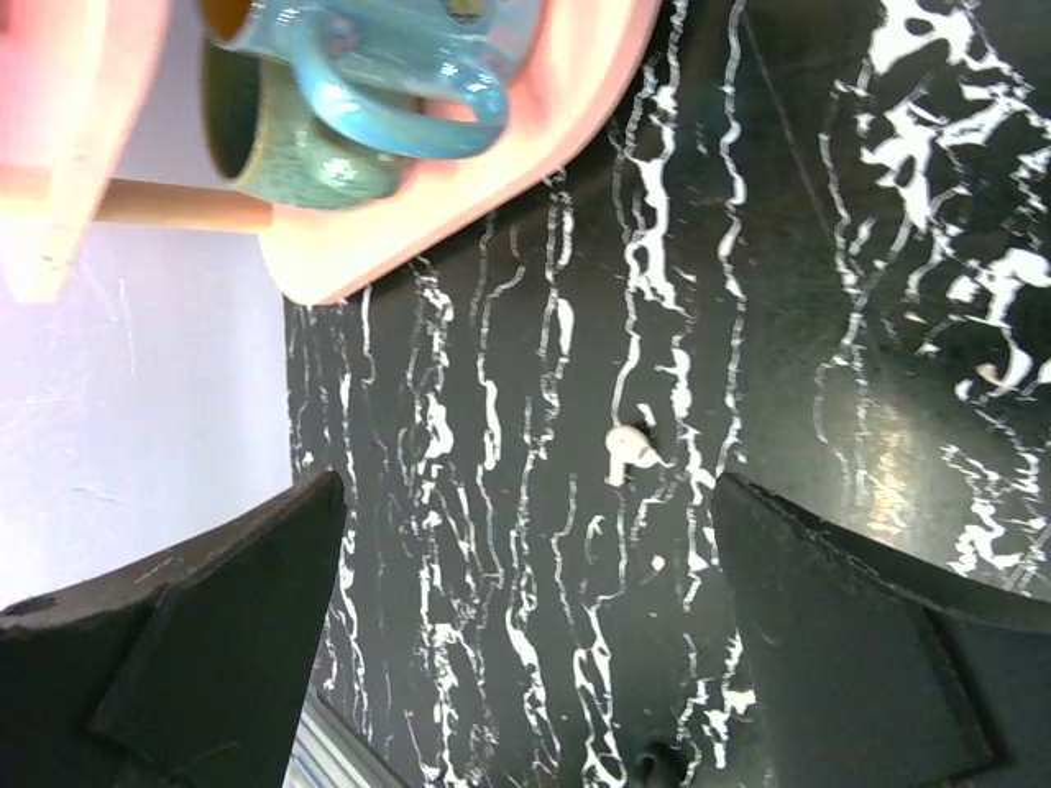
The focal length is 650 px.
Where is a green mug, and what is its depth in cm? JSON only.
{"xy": [275, 155], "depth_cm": 29.3}
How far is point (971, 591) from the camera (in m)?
0.078
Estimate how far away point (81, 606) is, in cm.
7.4
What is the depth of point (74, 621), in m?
0.067
